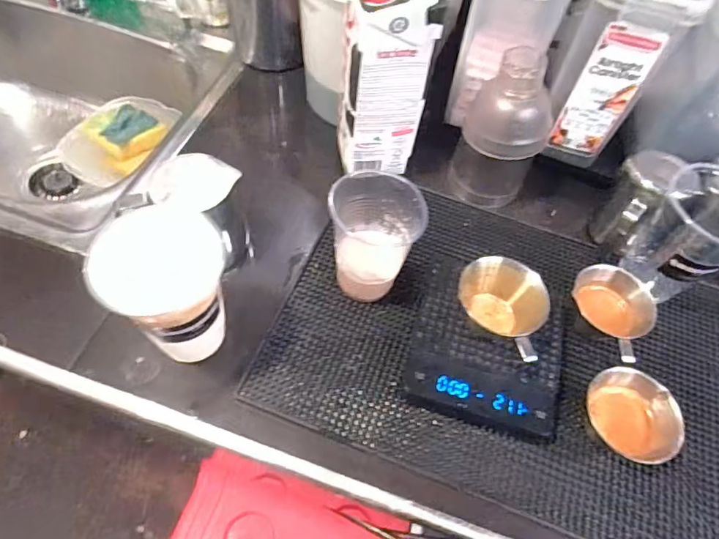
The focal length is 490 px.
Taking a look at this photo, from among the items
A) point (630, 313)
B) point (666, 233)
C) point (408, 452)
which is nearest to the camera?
point (408, 452)

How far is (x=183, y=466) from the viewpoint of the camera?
120.4 centimetres

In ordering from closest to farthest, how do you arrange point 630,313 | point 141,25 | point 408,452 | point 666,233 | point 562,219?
point 408,452
point 630,313
point 666,233
point 562,219
point 141,25

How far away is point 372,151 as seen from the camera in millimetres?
535

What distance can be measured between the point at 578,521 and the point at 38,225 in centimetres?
57.4

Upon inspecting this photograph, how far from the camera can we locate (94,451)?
122.2 cm

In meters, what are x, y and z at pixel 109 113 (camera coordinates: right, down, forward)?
(-0.367, -0.229, 0.722)

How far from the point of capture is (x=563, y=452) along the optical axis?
16.36 inches

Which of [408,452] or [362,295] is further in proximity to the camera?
[362,295]

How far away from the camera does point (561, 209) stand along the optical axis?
0.630 meters

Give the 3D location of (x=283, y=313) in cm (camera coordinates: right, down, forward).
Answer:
(-7.1, 4.2, 46.4)

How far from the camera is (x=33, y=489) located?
3.825ft

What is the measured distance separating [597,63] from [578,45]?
27 mm

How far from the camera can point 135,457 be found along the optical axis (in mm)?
1221

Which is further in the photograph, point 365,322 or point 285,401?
point 365,322

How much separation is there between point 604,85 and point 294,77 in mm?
412

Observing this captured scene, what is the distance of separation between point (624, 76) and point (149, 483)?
1258mm

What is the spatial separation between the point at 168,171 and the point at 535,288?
13.46 inches

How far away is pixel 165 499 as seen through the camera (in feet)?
3.839

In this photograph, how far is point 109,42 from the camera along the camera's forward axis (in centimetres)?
82.2

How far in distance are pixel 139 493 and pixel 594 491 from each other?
3.660 ft

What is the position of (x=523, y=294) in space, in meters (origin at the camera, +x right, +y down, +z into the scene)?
(0.138, 0.021, 0.414)
